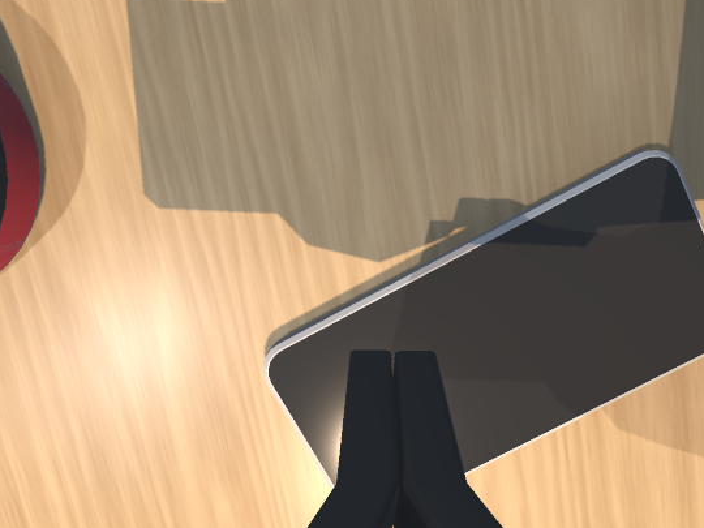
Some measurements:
Guess how far the spot at (x=625, y=273) is from the lens. Answer in inches. A rough figure will do. Leave out the unit.
7
How far from the camera would you say the phone at (x=531, y=316) is? Answer in inches. A rough figure will do. Leave out the unit.
7
How much distance lies between the spot at (x=159, y=8) and the phone at (x=531, y=316), point to point? Answer in inches. A rough figure will do. Leave out the unit.
6
How far into the scene is the spot at (x=159, y=8), counting from the camera? Answer in inches. A rough figure will do. Leave out the unit.
7
